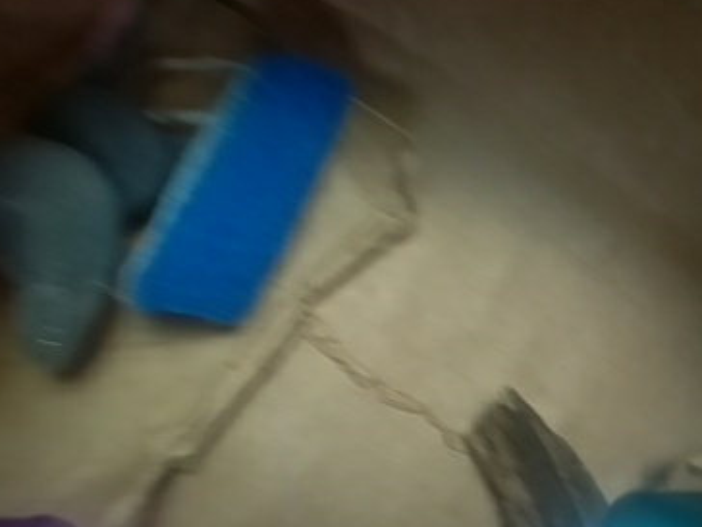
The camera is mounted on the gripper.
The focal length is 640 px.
[request] From where this photo was taken, how far away is the blue sponge at (238,192)? In centimetres, please.
[reply] 14.8
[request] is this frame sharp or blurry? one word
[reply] blurry
[request] Find the real distance, not the image one, between the blue sponge at (238,192) and the spot at (533,485). In centimetres, please.
[reply] 9.6
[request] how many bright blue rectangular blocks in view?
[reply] just one
[request] Is the gap between the camera and the spot at (596,128) smaller than 8 centimetres?
[reply] No.
[request] Could you estimate how far the spot at (575,354) is from the camera? In centimetres, please.
[reply] 16.6
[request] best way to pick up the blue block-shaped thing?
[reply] Close the jaws gently across its narrow width, since it may be soft.
